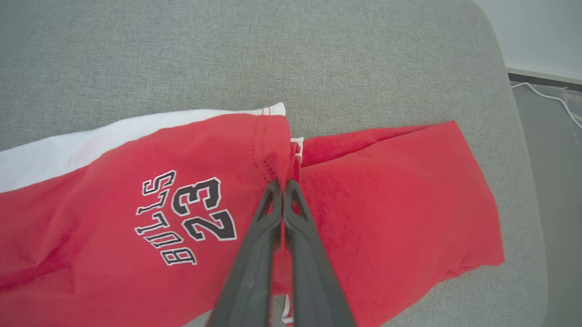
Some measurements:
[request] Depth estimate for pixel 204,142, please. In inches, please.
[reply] About 4.8 inches from the camera.
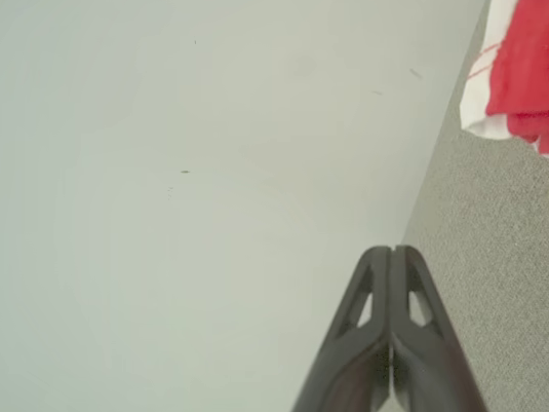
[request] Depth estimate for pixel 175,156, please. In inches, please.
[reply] About 25.6 inches from the camera.
